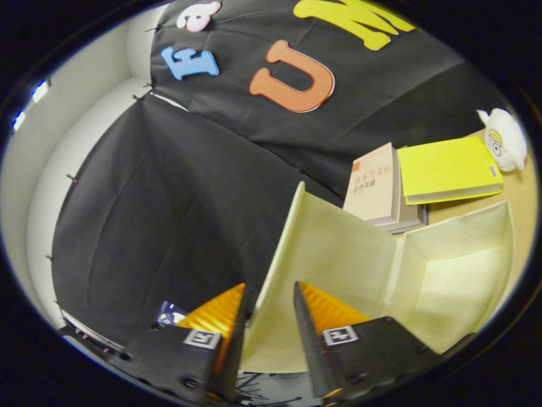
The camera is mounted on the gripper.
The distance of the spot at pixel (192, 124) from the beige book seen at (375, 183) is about 947 millimetres.
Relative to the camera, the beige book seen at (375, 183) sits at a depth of 451 millimetres.
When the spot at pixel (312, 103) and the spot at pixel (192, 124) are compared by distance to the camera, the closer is the spot at pixel (312, 103).
